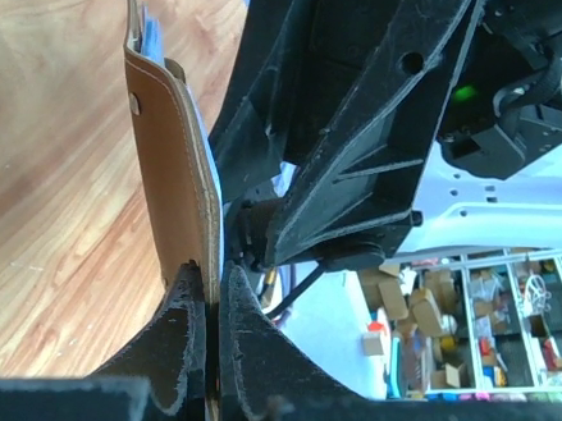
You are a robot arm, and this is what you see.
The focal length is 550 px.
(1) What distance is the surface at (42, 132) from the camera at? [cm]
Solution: 28.9 centimetres
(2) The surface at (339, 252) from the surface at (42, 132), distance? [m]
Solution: 0.252 metres
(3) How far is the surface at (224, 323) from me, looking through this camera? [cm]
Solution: 10.1 centimetres
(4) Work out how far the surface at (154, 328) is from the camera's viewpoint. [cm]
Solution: 9.6 centimetres
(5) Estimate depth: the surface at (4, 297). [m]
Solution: 0.244 metres
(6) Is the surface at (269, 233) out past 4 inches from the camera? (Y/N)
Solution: Y
